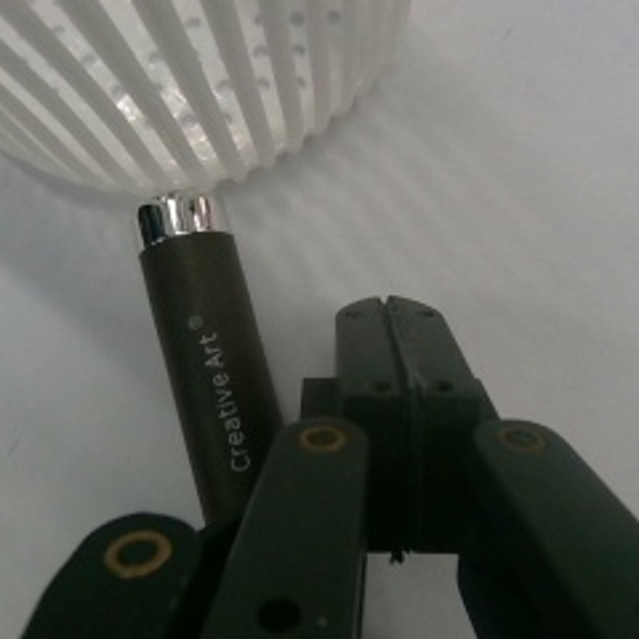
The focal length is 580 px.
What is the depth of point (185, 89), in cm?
8.5
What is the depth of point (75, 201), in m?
0.13
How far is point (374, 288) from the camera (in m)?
0.12
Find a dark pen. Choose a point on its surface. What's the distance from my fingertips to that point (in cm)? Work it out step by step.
Where the fingertips would meet: pixel (377, 352), depth ≈ 11.2 cm
Dark pen: pixel (206, 347), depth ≈ 10.3 cm
Forward = object depth - fingertip depth = 10.3 - 11.2 = -0.9 cm
Right of the fingertips ≈ -3.1 cm
Down from the fingertips ≈ -0.1 cm
Distance = sqrt(forward^2 + right^2 + down^2) = sqrt((-0.9)^2 + (-3.1)^2 + (-0.1)^2) = 3.2 cm
